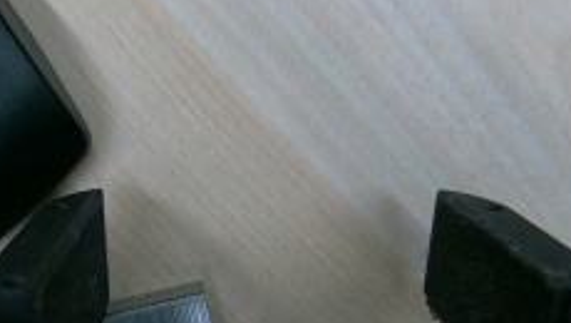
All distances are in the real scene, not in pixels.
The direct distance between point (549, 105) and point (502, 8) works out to 2.2 cm.
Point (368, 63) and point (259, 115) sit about 2.5 cm from each other.
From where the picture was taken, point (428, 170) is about 11.6 cm away.
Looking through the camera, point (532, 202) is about 11.9 cm away.
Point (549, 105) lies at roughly 12.0 cm from the camera.
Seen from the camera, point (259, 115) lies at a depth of 11.1 cm.
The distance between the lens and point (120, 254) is 10.7 cm.
